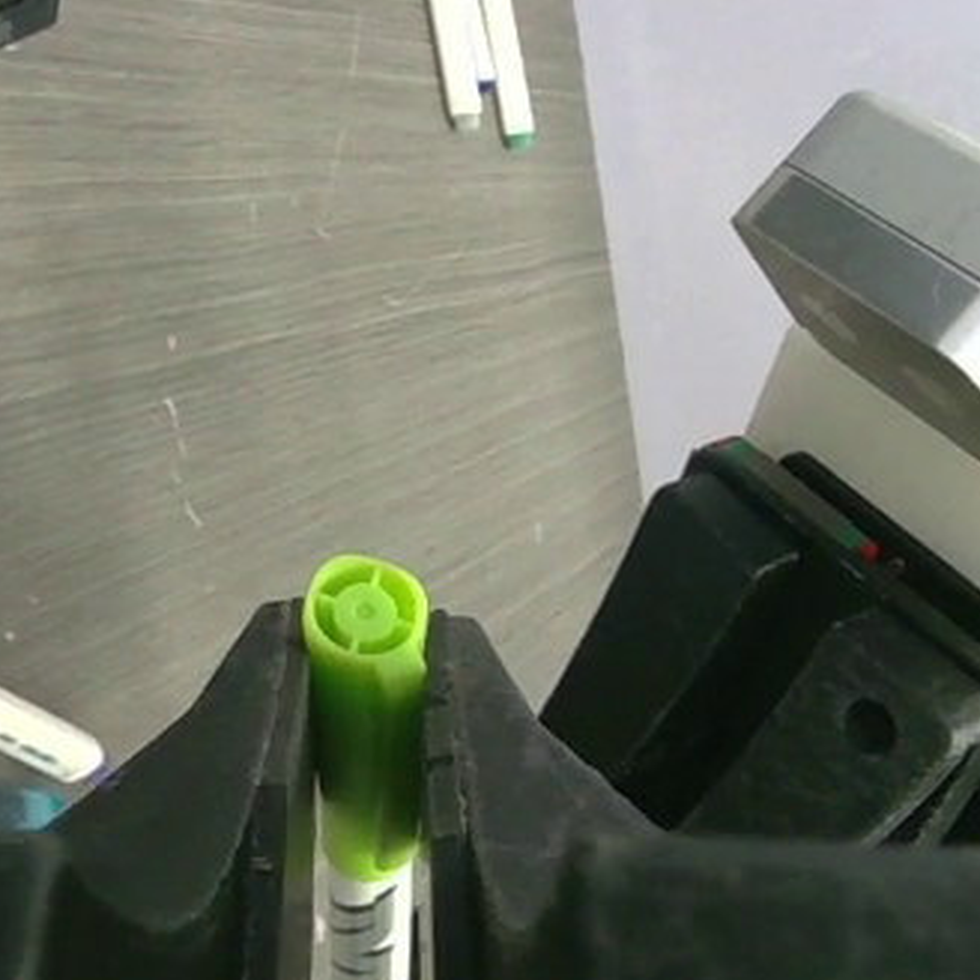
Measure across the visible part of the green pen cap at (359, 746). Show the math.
True size ≈ 3.2 cm
Edge pixels: (354, 876), (368, 560)
Apparent size = √((368 − 354)² + (876 − 560)²) = 316 px
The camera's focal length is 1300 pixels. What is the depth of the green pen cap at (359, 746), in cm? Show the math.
Distance = focal length × true size ÷ apparent size = 1300 × 3.2 ÷ 316 = 13.2 cm
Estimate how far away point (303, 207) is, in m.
0.439
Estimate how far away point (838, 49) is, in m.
0.638
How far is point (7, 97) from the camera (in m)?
0.326
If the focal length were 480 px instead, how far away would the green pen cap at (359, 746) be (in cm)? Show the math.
Distance = focal length × true size ÷ apparent size = 480 × 3.2 ÷ 316 = 4.9 cm
